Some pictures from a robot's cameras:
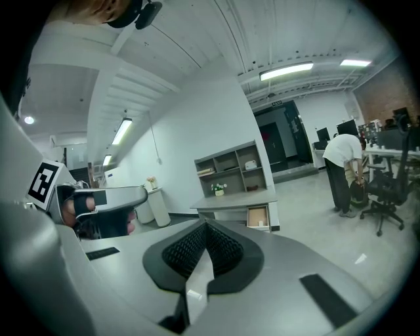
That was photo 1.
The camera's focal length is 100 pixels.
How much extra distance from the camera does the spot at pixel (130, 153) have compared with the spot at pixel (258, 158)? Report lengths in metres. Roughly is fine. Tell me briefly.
Roughly 1.6 metres.
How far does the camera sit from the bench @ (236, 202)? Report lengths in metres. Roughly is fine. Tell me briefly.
Close to 1.0 metres.
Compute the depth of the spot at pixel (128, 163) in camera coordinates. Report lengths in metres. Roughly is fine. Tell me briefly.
2.9 metres or so.
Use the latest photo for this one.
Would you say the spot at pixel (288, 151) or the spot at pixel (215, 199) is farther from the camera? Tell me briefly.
Farther: the spot at pixel (288, 151)
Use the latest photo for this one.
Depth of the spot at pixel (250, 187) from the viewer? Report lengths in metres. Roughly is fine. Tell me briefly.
Roughly 1.2 metres from the viewpoint.
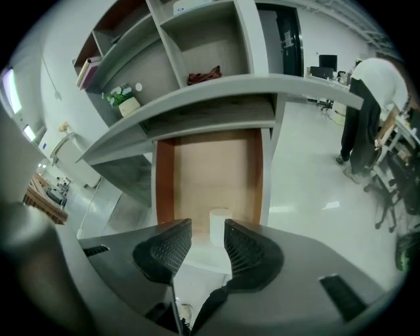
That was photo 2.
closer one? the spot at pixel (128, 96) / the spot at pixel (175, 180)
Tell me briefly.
Should be the spot at pixel (175, 180).
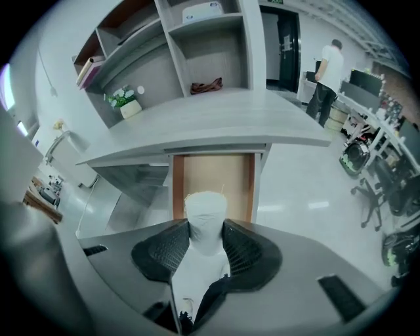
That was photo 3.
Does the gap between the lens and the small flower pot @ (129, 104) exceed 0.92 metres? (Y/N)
N
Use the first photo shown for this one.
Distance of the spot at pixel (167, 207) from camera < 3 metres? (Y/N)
Y
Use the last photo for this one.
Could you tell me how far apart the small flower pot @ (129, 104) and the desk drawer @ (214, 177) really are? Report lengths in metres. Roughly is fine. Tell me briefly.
I'd say 0.6 metres.
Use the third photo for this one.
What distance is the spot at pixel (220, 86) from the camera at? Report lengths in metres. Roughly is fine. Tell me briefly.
Depth: 0.4 metres.
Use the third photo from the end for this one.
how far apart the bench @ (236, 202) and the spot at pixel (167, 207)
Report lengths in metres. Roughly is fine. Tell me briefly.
The distance is about 1.8 metres.
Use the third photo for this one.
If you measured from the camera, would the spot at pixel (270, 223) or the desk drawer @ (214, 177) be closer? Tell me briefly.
Pretty sure it's the desk drawer @ (214, 177).
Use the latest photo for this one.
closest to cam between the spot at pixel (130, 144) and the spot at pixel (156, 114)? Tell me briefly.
The spot at pixel (130, 144) is closer.
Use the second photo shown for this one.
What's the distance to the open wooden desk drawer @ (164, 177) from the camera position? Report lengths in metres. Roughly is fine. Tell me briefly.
0.2 metres or so.
